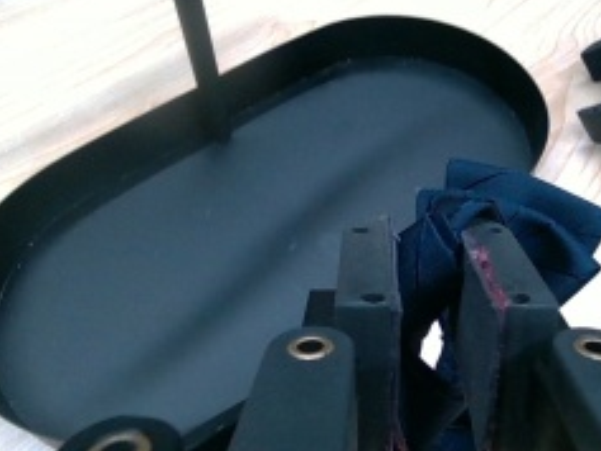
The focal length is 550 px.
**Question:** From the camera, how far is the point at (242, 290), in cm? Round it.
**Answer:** About 25 centimeters.

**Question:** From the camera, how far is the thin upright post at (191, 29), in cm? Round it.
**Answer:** About 25 centimeters.

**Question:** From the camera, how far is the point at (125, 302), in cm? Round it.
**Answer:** About 26 centimeters.

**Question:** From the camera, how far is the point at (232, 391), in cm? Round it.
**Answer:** About 23 centimeters.

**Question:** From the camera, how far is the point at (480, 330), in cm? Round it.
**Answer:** About 8 centimeters.

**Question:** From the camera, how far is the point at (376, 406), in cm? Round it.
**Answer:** About 8 centimeters.

